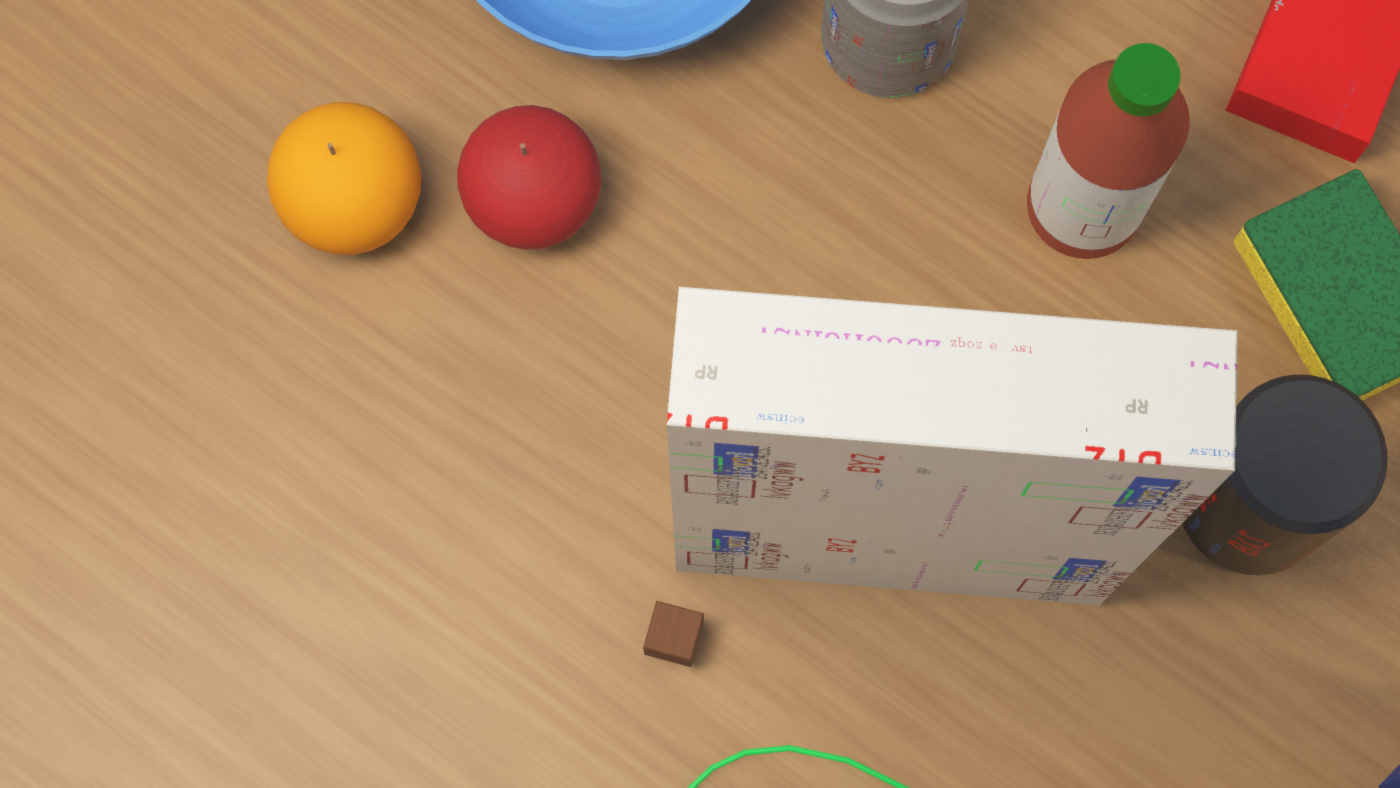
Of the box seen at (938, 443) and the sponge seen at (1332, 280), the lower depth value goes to the box.
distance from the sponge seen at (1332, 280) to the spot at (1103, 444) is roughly 13.6 in
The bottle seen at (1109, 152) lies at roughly 40.3 in from the camera.
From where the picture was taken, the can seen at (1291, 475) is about 39.4 in away.
